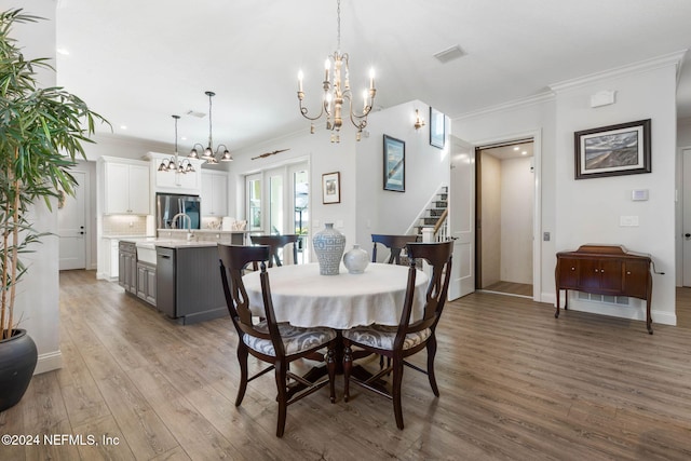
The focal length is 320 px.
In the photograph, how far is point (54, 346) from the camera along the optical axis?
7.80 feet

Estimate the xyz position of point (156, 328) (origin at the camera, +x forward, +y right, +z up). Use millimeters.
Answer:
(3322, -1943, -1008)

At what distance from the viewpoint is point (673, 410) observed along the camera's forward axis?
6.05 ft

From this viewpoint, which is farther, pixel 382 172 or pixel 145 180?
pixel 145 180

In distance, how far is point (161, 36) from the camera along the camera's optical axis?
2955 millimetres

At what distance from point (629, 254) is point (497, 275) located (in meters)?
2.55

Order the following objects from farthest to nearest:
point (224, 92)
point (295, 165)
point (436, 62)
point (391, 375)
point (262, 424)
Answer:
point (295, 165) → point (224, 92) → point (436, 62) → point (391, 375) → point (262, 424)

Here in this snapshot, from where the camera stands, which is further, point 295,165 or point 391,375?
point 295,165

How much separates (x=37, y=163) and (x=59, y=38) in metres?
2.02

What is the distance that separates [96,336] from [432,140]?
619cm

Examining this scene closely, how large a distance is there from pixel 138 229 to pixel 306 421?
6.89m

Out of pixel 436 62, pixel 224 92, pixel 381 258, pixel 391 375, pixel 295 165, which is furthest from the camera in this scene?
pixel 295 165

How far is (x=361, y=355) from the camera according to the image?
2057mm

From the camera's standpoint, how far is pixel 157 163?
6.71 m

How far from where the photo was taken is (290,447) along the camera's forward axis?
1562 millimetres

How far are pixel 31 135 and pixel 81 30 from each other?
1.81 m

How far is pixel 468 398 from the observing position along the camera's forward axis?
6.47 feet

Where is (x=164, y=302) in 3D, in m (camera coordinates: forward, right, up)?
(3.60, -2.01, -0.80)

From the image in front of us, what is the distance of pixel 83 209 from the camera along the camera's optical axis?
7316 millimetres

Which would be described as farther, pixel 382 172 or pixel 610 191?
pixel 382 172

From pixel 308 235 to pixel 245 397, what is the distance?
3979mm

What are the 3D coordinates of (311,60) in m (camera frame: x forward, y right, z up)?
(3.40, -0.36, 1.78)

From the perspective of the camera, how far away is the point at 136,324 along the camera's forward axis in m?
3.46
